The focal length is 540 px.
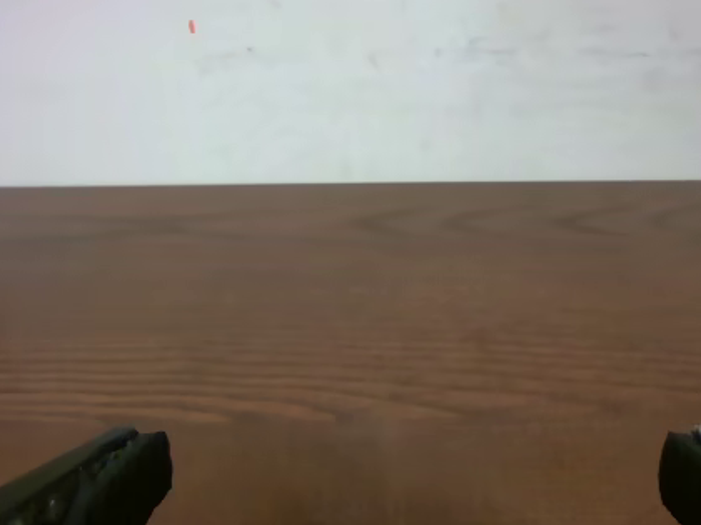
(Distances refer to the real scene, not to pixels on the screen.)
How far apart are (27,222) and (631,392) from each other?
0.563 m

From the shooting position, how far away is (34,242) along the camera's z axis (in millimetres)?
533

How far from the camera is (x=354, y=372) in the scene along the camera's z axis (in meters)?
0.353

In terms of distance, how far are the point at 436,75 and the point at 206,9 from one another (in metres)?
0.231

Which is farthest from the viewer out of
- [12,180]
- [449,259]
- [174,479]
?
[12,180]

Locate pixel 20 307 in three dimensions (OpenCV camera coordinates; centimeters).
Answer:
(-24.7, 3.4, 44.2)

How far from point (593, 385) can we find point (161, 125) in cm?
49.9

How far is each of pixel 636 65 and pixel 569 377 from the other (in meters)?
0.369

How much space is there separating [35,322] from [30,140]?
287 millimetres

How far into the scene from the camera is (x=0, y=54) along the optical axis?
1.906ft

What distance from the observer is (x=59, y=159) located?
63.1 cm

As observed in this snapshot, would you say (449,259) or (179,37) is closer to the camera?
(449,259)

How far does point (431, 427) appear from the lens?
1.015 ft

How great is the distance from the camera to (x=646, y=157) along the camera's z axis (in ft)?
1.866

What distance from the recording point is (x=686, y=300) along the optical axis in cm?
39.2

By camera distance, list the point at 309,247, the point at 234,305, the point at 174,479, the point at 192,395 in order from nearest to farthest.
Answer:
the point at 174,479
the point at 192,395
the point at 234,305
the point at 309,247

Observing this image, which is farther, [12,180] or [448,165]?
[12,180]

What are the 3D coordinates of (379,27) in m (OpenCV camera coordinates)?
(0.030, -0.230, 0.532)

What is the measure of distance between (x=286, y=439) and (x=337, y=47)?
392 millimetres

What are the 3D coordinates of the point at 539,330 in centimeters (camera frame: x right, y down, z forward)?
(13.6, 4.9, 37.6)

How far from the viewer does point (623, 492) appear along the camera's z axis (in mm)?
261

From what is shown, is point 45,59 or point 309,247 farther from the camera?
point 45,59

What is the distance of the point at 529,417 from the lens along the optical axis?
0.309 metres
